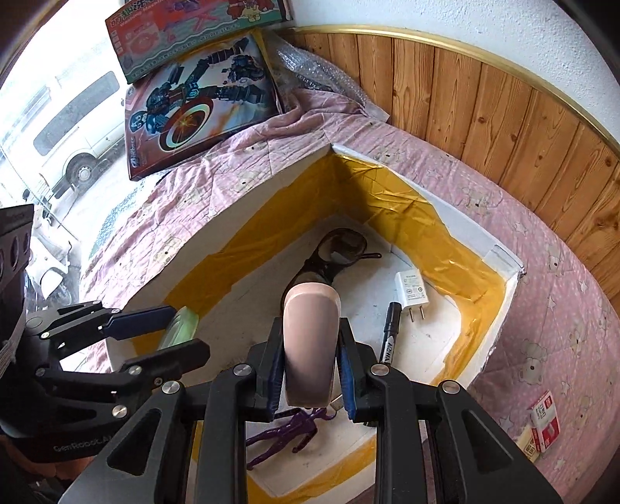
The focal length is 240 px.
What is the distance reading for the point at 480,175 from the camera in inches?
13.30

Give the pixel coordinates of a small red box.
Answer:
(543,423)

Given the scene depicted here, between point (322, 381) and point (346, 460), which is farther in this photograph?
point (346, 460)

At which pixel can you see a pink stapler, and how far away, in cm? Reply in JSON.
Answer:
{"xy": [310, 340], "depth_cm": 9.4}

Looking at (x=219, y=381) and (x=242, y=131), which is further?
(x=242, y=131)

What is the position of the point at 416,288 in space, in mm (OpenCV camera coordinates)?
(116, 27, 240)

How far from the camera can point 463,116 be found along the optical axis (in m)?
0.30

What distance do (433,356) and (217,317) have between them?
0.840ft

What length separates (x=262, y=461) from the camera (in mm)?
183

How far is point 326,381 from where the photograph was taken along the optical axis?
97mm

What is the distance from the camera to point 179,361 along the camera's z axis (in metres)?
0.11

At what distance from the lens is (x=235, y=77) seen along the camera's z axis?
0.42 meters

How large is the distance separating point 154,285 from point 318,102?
0.52 meters

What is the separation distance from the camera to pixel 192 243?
192mm

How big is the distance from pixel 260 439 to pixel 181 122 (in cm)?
63.6

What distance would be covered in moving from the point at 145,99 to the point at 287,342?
72.4 cm

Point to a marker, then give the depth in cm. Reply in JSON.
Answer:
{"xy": [389, 333], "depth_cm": 22.9}

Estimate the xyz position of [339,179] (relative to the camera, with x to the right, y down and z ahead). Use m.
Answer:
(0.034, -0.097, 0.263)

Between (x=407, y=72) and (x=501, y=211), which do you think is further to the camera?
(x=407, y=72)

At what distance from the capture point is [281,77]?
17.72 inches
